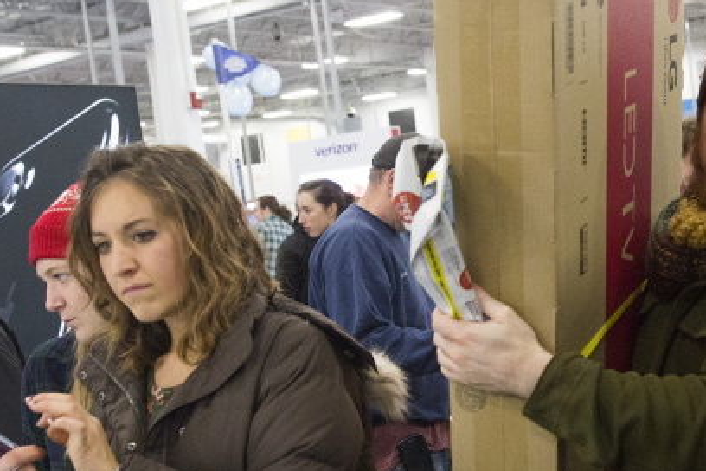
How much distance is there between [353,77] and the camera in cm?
2556

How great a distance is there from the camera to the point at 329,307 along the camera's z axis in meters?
2.88

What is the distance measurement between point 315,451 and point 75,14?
55.7 ft

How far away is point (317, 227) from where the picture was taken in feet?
17.3

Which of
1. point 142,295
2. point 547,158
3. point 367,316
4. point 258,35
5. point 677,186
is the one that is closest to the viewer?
point 547,158

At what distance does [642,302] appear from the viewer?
4.46 ft

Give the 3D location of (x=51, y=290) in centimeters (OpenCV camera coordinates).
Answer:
(-60, 12, 229)

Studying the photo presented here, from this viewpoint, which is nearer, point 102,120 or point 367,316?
point 367,316

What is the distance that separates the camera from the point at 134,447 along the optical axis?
1.54 meters

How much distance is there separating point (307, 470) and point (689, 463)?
0.57 m

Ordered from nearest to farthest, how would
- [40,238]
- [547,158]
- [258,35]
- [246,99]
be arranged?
[547,158] < [40,238] < [246,99] < [258,35]

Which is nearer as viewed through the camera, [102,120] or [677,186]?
[677,186]

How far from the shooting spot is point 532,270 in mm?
1059

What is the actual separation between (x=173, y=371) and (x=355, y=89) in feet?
82.4

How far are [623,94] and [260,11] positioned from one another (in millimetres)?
15196

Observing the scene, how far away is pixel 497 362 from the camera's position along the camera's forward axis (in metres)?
1.05

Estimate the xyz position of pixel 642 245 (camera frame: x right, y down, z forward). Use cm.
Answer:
(37, 1, 132)

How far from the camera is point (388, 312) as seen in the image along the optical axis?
2.86 m

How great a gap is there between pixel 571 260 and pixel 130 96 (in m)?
4.05

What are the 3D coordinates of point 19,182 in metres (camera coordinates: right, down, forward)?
(-1.28, -0.19, 4.47)

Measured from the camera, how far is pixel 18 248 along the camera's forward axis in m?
4.42

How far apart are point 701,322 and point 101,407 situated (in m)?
0.88

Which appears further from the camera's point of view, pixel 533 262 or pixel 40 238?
pixel 40 238
